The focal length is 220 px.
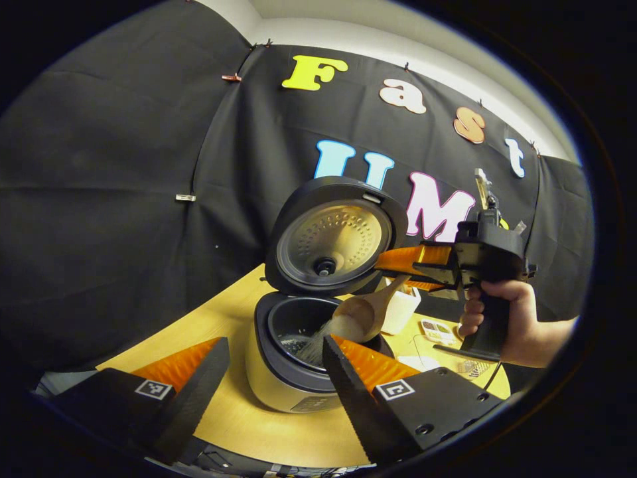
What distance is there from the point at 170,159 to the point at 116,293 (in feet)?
2.108

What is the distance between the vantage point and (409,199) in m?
0.834

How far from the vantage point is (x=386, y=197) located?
11.94 inches

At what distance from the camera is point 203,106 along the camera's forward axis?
0.656 meters

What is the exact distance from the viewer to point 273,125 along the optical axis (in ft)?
2.668

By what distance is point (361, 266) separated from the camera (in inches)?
16.17

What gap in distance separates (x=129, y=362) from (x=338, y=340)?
36.8cm

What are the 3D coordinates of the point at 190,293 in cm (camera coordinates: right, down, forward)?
(-62.0, 30.6, 87.0)

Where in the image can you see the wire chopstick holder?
(472, 366)

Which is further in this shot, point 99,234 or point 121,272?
point 121,272

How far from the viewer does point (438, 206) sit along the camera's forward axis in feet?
2.683

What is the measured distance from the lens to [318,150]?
83.5 centimetres

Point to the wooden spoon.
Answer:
[362,317]

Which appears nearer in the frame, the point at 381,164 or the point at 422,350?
the point at 422,350

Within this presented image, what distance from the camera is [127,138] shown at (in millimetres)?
389

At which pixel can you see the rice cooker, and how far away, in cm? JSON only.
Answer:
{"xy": [283, 385], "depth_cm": 19.3}

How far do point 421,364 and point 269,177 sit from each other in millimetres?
926

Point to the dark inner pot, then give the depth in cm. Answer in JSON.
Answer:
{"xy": [294, 332], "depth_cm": 38.7}

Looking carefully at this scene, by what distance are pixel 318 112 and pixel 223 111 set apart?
0.447 metres

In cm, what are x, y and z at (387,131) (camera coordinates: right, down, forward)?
(33.2, -53.4, 79.6)
